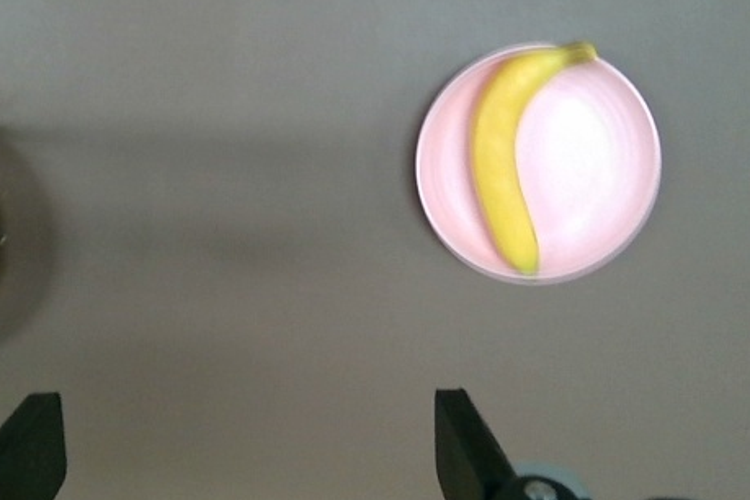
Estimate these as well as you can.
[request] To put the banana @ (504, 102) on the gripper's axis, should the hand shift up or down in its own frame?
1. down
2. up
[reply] 2
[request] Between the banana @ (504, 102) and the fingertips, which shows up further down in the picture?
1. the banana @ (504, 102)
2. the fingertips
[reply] 2
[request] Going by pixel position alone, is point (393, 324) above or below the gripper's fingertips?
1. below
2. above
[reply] 2
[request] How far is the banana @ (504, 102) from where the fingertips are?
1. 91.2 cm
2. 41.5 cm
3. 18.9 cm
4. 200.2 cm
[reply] 2
